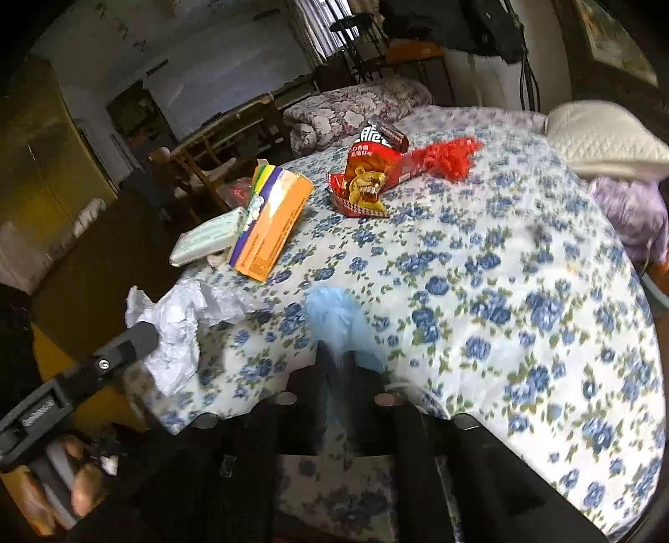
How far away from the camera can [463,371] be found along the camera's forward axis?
0.372ft

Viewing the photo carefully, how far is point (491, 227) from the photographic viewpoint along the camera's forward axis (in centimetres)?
16.7

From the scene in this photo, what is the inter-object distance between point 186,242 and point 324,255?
175mm

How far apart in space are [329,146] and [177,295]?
120.3 centimetres

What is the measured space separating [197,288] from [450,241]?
6.70 inches

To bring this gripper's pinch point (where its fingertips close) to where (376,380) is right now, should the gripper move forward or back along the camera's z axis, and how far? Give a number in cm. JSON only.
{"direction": "back", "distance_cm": 3.6}

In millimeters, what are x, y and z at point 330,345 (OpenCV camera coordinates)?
(-2, 28, 119)

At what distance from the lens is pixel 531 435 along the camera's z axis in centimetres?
7.7

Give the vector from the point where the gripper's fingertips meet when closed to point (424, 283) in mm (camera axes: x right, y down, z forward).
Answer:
(56, -38, 30)

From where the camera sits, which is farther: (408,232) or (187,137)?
(187,137)

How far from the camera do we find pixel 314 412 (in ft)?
0.24

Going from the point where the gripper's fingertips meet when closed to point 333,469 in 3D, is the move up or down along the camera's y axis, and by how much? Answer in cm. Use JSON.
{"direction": "down", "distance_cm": 5.4}

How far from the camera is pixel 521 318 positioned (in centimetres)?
11.5

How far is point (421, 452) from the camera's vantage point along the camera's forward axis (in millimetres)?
54

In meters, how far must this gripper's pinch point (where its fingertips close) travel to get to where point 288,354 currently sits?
0.05

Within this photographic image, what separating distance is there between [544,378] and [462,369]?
4.6 cm

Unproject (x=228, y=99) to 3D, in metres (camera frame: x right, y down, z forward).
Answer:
(-1.293, -2.255, 2.325)

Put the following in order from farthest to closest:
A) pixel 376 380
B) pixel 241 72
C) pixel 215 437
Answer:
pixel 241 72, pixel 376 380, pixel 215 437

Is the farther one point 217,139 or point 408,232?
point 217,139

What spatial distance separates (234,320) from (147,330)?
0.189ft

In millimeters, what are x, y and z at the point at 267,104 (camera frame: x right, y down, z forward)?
(-501, -1325, 1506)

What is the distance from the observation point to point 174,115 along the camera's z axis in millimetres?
2173

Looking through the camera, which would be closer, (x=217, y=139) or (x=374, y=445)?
(x=374, y=445)

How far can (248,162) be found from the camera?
4.377 ft

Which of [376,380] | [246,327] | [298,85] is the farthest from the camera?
[298,85]

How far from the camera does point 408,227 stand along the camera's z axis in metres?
0.20

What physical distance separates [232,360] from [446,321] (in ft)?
0.49
